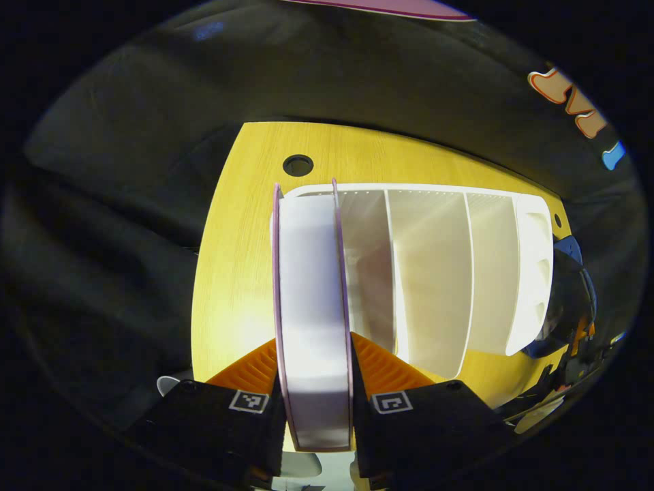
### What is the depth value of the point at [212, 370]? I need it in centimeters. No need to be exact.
Close to 27 cm.

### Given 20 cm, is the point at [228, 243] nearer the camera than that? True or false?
false

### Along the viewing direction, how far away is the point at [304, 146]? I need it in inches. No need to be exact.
It's about 15 in away.

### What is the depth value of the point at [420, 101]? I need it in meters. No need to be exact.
I'd estimate 0.27 m.

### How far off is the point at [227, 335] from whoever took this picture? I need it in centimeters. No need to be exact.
Around 29 cm.

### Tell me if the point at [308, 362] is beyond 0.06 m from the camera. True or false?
true

